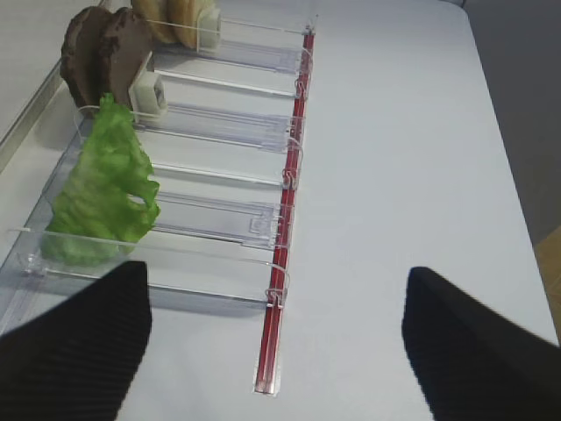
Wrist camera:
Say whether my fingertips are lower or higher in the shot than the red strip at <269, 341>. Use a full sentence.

The fingertips are higher in the shot.

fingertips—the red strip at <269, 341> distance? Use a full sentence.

The separation between the fingertips and the red strip at <269, 341> measures 0.174 m.

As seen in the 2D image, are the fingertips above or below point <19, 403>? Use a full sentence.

The fingertips appear above point <19, 403> in the 2D image.

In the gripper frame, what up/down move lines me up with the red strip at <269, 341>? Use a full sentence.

The up/down move of the end effector in its own frame that lines it up with the red strip at <269, 341> is 0.124 m down.

